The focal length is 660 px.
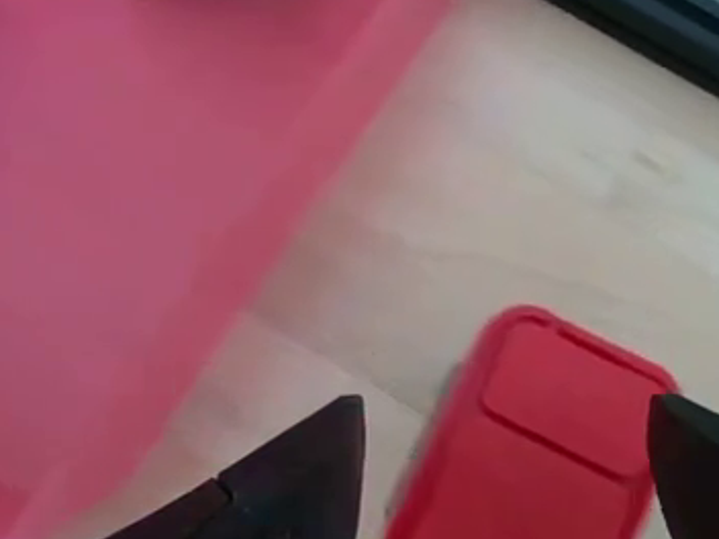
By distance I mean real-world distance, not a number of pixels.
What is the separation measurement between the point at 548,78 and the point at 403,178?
67 mm

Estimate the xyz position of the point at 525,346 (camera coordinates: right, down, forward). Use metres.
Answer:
(0.035, 0.016, 0.134)

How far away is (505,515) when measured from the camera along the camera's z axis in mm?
124

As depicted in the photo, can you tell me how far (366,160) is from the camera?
237 millimetres

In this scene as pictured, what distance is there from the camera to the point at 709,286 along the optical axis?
0.217 m

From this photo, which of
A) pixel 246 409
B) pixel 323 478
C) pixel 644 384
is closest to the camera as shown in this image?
pixel 323 478

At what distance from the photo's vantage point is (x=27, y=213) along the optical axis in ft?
0.775

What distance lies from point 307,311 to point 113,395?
6.7 cm

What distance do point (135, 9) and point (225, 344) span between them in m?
0.129

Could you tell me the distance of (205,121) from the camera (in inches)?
9.68

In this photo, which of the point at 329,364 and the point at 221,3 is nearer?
the point at 329,364

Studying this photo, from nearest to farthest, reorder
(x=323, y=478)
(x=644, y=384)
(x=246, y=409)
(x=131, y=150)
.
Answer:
(x=323, y=478) < (x=644, y=384) < (x=246, y=409) < (x=131, y=150)

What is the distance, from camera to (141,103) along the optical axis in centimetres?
24.8

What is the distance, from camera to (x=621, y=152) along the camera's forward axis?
0.761ft

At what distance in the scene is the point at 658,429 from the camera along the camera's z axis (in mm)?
97

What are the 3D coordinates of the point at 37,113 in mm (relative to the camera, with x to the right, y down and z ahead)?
(-110, -53, 246)

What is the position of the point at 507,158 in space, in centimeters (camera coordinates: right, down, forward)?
(5.3, -4.0, 23.4)

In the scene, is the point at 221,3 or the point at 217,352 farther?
the point at 221,3

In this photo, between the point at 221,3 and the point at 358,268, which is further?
the point at 221,3

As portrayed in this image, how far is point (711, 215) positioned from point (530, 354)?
133 mm

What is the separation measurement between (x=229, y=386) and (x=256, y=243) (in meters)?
0.049

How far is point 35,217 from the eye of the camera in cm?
23.6

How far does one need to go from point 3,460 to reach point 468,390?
160 mm
